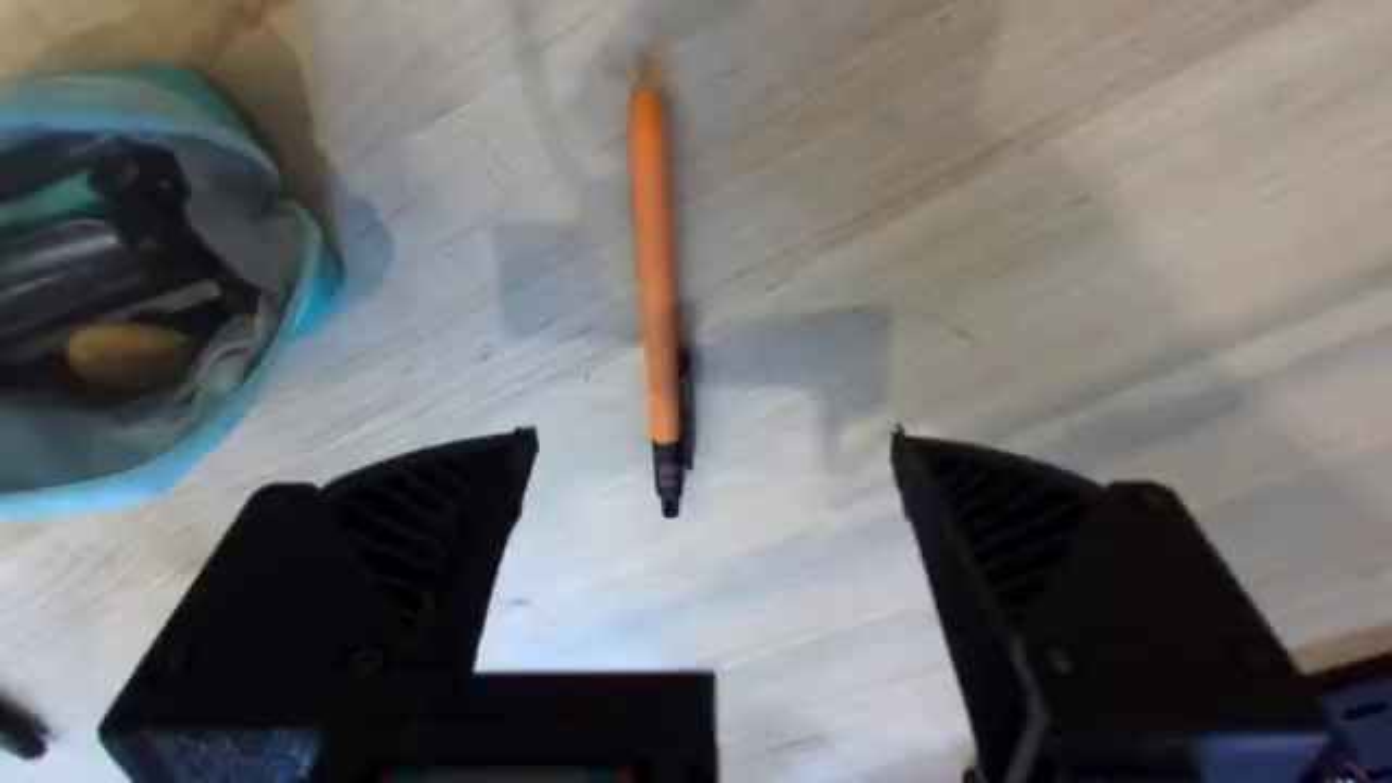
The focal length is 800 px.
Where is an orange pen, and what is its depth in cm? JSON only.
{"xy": [649, 164], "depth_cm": 22.8}
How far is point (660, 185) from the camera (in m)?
0.232
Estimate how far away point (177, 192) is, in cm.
21.9
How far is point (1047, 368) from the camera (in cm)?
25.8
